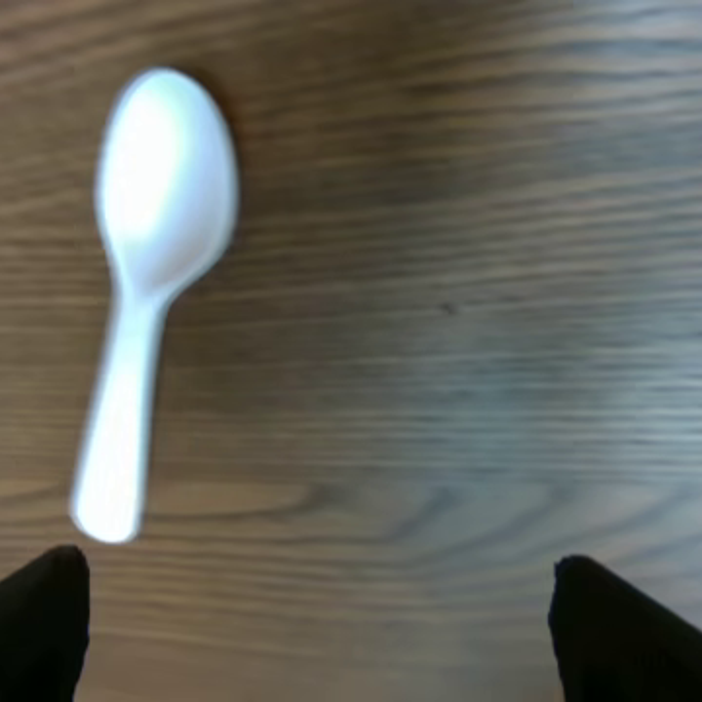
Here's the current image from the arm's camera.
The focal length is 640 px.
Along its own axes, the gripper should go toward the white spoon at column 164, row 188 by 0.037 m left and 0.042 m up.
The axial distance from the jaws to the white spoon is 0.077 m.
